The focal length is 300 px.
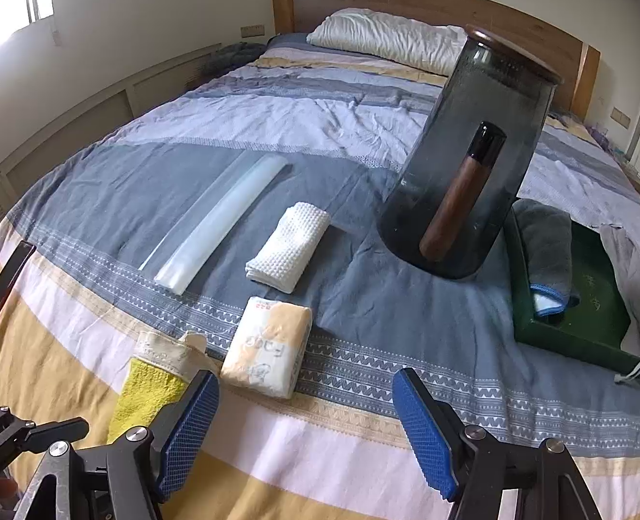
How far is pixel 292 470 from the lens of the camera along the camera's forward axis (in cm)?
17.0

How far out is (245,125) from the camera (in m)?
0.569

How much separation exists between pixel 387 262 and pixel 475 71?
0.203 m

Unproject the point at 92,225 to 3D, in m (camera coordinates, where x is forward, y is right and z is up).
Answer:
(0.363, -0.335, 0.063)

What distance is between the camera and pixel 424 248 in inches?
9.02

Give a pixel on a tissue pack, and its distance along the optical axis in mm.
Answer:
[267,346], 211 mm

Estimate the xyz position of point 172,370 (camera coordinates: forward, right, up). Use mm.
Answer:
(184, -102, -74)

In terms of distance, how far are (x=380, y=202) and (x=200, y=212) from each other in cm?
21.7

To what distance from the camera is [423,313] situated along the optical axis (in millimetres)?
260

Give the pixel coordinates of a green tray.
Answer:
(582, 346)

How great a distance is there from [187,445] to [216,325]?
0.623 feet

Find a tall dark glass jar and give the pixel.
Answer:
(466,172)

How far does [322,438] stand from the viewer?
0.185 metres

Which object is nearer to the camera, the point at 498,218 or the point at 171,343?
the point at 171,343

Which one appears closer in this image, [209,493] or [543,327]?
[209,493]

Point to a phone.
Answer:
(9, 276)

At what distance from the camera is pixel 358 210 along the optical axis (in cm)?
35.6

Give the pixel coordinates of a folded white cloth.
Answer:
(289,250)

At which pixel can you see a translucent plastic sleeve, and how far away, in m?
(215, 225), 0.330 m

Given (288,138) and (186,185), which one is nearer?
(186,185)

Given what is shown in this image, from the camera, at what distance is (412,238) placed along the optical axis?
0.956ft

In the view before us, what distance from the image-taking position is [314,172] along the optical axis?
41.5 centimetres

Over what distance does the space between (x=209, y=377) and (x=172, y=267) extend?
0.222 metres
